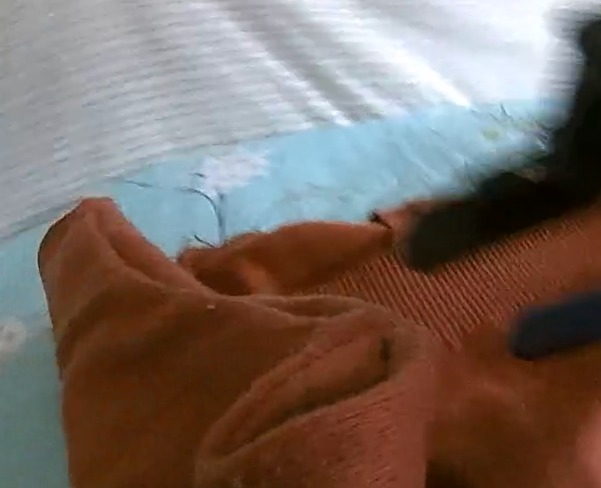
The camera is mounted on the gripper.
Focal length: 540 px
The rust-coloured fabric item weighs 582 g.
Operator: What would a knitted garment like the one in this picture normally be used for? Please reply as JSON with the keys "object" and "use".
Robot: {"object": "knitted garment", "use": "worn on the body to keep warm"}
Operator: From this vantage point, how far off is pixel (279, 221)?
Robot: About 15.5 in.
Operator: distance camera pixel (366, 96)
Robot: About 19.7 in.
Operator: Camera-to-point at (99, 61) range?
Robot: About 17.3 in.
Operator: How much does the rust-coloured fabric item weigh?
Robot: 582 g
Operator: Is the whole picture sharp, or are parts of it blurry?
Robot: Parts are blurry, especially the dark object at the upper right.
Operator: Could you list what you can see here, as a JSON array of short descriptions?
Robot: ["rust-coloured knitted fabric", "light blue fabric with a floral pattern", "white striped fabric", "blurry black gripper part", "dark blue object at the right edge"]
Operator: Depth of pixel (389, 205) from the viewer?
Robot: About 15.0 in.
